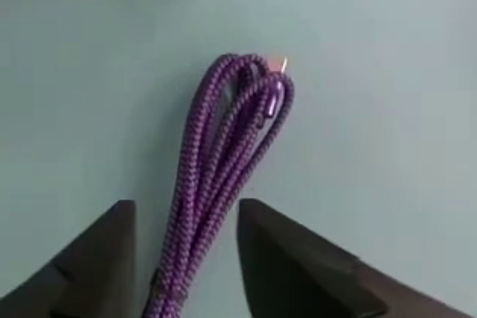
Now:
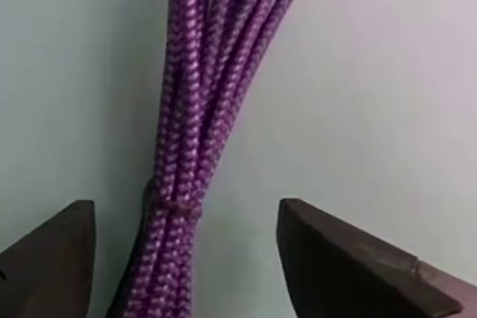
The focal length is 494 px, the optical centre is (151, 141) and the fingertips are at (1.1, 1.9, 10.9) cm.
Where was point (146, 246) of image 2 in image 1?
[150, 315]
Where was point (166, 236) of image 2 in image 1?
[162, 311]
